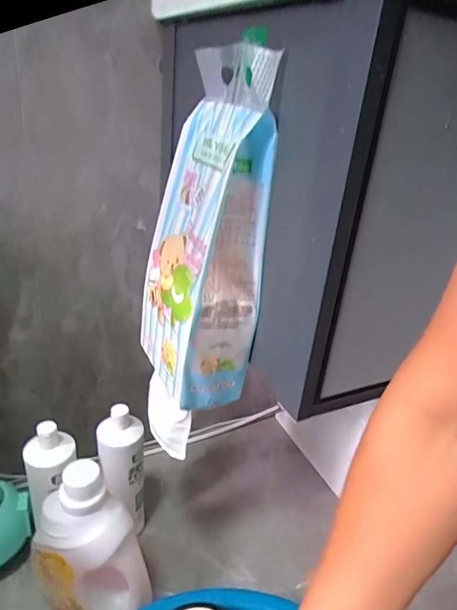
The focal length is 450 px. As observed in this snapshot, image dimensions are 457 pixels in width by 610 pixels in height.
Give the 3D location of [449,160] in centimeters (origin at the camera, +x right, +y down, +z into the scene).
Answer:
(20.6, -13.5, 42.1)

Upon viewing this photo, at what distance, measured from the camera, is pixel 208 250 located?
19.10 inches

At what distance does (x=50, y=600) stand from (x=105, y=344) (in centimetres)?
41.5

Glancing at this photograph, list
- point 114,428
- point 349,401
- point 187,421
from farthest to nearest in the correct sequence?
point 114,428, point 187,421, point 349,401

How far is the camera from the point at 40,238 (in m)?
0.807

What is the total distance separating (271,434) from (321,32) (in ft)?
2.867

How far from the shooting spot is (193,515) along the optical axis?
0.862 m

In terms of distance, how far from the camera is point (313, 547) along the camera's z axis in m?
0.819

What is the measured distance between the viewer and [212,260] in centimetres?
48.8

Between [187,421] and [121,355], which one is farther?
[121,355]

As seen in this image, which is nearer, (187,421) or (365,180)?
(365,180)

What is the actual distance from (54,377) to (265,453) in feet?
1.604

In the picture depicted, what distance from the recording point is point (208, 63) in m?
0.496

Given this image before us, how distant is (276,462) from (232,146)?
0.750m

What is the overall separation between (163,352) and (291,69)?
1.166 ft

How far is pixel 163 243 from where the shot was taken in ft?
1.926

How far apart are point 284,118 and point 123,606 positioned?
0.685m

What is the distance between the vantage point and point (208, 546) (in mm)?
817

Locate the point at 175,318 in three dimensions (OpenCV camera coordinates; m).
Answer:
(-0.062, 0.016, 0.533)

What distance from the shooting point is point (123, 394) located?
0.948m

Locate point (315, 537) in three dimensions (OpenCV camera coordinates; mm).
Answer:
(162, 432, 838)

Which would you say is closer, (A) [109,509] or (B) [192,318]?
(B) [192,318]

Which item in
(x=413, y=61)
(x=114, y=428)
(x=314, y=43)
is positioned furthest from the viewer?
(x=114, y=428)
